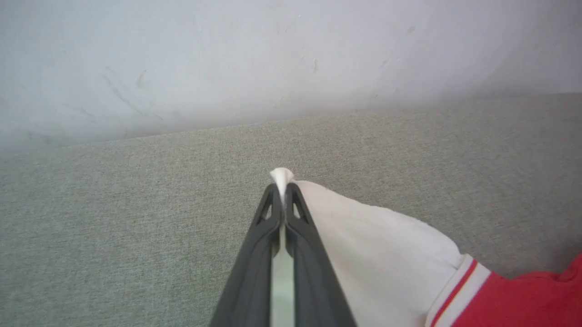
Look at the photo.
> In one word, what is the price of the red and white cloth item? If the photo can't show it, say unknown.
Unknown
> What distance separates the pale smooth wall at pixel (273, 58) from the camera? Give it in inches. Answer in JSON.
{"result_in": 11.4}
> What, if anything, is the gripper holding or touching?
The gripper is pinching a piece of white fabric between its fingertips.
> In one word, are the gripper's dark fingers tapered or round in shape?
Tapered
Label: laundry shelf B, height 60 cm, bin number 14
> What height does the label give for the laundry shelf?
60 cm
